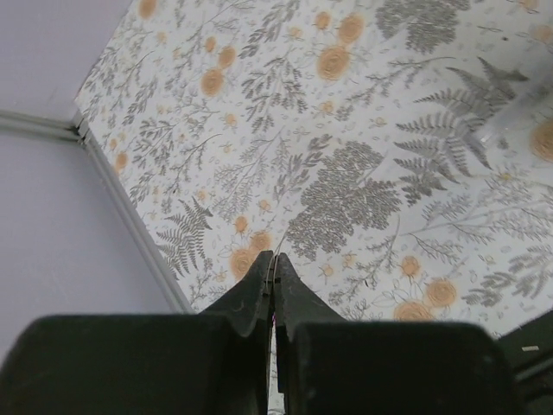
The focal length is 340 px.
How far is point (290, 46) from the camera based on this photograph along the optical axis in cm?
42.3

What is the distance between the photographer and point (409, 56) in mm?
355

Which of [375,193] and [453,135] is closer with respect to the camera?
[453,135]

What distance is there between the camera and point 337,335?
34 millimetres

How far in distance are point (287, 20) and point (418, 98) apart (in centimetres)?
19.9

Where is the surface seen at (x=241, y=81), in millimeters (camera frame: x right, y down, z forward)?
(-50, -177, 460)

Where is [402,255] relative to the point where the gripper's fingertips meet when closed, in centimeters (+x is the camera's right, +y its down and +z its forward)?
(13.6, 2.9, 21.2)

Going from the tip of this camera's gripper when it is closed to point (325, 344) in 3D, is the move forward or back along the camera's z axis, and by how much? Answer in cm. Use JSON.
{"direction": "back", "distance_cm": 11.7}

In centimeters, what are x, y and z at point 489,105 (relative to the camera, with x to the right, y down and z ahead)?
(20.4, -10.2, 32.1)

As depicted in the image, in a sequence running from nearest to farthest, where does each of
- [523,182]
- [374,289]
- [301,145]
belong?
[523,182]
[374,289]
[301,145]

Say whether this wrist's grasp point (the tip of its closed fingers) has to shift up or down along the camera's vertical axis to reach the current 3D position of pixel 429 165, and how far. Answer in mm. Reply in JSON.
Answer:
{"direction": "up", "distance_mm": 66}

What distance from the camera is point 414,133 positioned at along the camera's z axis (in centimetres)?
35.5

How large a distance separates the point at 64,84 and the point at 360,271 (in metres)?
0.616

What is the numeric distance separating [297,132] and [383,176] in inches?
4.72

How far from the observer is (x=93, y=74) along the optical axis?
0.619m

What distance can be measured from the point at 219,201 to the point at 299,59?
21.5cm

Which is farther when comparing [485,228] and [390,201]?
[390,201]

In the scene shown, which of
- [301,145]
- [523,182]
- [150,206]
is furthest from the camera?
[150,206]

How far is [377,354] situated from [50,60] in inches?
28.12

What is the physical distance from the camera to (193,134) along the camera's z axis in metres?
0.502

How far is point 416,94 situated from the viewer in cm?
35.3

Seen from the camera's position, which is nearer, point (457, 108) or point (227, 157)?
point (457, 108)

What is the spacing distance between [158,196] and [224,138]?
154mm

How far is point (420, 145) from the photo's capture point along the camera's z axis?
13.85 inches

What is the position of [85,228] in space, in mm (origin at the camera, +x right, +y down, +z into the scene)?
(-328, 31, 571)

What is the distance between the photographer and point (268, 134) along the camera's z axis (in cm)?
44.0

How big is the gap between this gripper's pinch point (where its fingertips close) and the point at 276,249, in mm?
288
